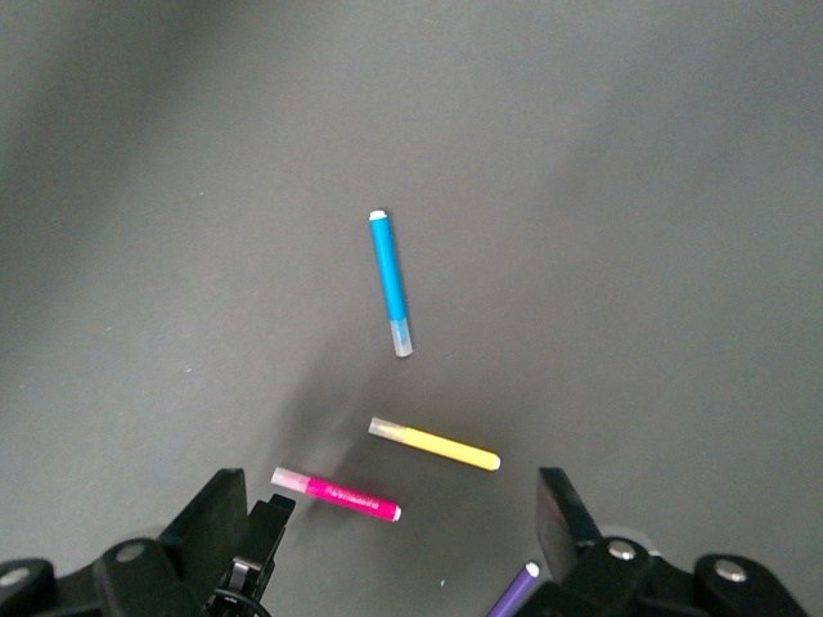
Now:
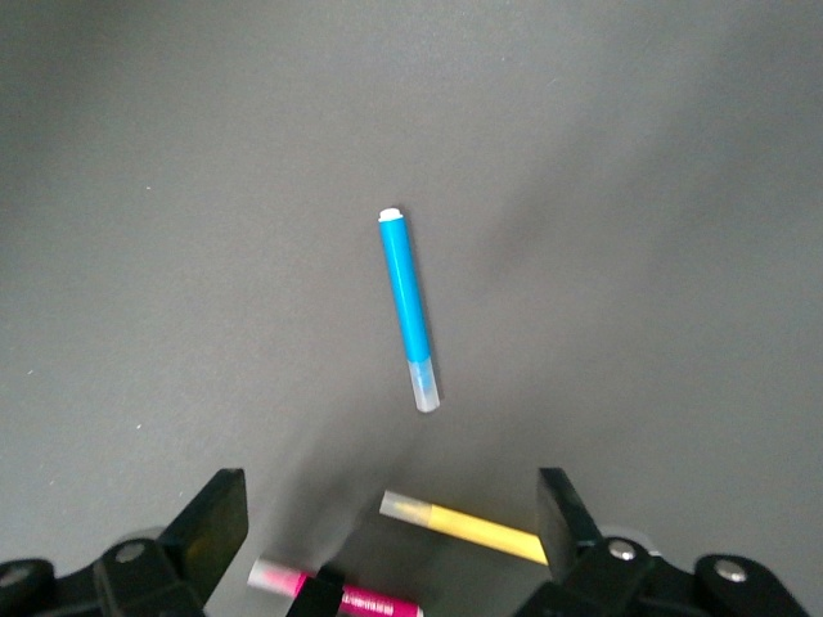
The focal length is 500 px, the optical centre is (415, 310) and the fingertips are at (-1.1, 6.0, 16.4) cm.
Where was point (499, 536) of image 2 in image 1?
[462, 452]
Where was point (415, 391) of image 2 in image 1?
[394, 341]
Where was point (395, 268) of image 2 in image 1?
[381, 253]
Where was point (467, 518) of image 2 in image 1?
[437, 438]
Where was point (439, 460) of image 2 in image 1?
[412, 392]
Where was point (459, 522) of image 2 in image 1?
[430, 440]
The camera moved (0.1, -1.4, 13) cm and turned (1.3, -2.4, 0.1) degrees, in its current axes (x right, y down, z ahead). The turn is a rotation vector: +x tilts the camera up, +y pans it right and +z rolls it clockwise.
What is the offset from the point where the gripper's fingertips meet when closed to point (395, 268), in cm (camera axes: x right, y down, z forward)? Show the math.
In image 1: (381, 253)
Lens distortion: small
Without the rotation = (381, 253) rotated by (-1.3, 2.4, -0.1) degrees = (402, 265)
Parallax in x = 402 - 395 = 7 px, too small to triangulate
Estimated depth ≈ 31.1 cm
Right of the camera = (x - centre x) · depth / focal length = (395 - 415) · 31.1 / 500 = -1.2 cm
Down from the camera = (y - centre y) · depth / focal length = (268 - 310) · 31.1 / 500 = -2.6 cm
From the fingertips = (right, down, depth) - fingertips = (-1.2, -2.6, 31.1) - (-1.1, 6.0, 16.4) = (-0.1, -8.6, 14.7) cm
If I closed now, would that point be between the fingertips? no
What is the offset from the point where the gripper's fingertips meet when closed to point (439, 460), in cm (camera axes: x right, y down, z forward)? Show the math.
In image 1: (412, 392)
Lens distortion: small
Without the rotation = (412, 392) rotated by (-1.3, 2.4, -0.1) degrees = (433, 404)
Parallax in y = 404 - 460 = -56 px
Pixels from centre = 404 - 310 = 94 px
Depth = (focal length · move down - pixels from centre · move ahead) / parallax = (500 · (-1.4) - 94 · 13) / (-56) = (-700 - 1222) / (-56) = -1922 / (-56) = 34.3 cm
Right of the camera = (x - centre x) · depth / focal length = (439 - 415) · 34.3 / 500 = 1.6 cm
Down from the camera = (y - centre y) · depth / focal length = (460 - 310) · 34.3 / 500 = 10.3 cm
From the fingertips = (right, down, depth) - fingertips = (1.6, 10.3, 34.3) - (-1.1, 6.0, 16.4) = (2.7, 4.3, 17.9) cm
If I closed now, would that point be between the fingertips? no
